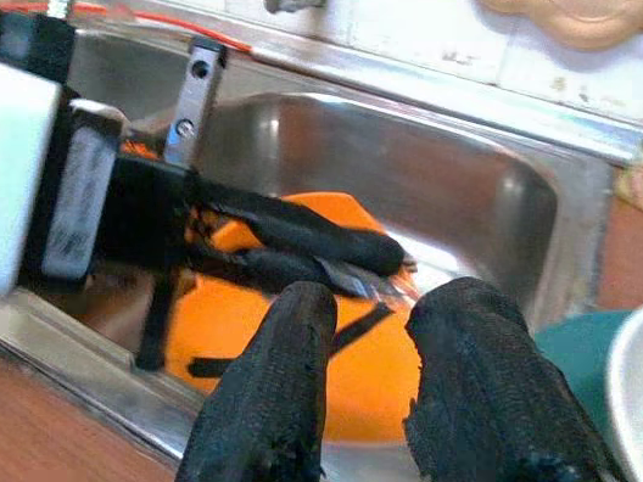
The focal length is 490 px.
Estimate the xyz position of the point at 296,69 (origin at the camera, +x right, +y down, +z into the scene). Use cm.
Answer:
(-3.1, -21.2, 61.3)

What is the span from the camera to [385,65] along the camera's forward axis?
57.9 cm

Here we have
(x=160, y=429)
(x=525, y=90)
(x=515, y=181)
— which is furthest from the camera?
(x=525, y=90)

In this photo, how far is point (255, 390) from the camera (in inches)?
2.67

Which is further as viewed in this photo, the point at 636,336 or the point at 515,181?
the point at 515,181

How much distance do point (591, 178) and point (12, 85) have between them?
44.2 cm

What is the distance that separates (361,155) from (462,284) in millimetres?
460

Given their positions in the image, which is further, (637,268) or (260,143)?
(260,143)

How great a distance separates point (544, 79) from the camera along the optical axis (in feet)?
1.654

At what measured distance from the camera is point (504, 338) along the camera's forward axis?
0.074 metres

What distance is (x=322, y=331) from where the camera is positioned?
0.088 metres

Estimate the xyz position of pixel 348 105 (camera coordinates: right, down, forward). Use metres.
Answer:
(0.030, -0.148, 0.539)

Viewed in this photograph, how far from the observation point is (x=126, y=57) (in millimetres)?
647

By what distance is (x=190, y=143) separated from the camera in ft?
0.566

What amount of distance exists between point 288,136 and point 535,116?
265 millimetres

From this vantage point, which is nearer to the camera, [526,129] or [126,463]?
[126,463]

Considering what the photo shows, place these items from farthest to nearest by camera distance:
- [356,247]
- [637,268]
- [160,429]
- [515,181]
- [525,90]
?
[525,90] → [515,181] → [637,268] → [160,429] → [356,247]

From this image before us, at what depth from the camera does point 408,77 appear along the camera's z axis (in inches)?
22.10

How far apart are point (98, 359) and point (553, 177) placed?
14.84 inches

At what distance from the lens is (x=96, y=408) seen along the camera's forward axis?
8.51 inches

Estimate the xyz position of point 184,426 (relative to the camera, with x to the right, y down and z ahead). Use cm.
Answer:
(-5.8, 7.8, 20.7)

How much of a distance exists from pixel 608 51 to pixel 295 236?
447mm

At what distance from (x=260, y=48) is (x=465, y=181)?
326 millimetres
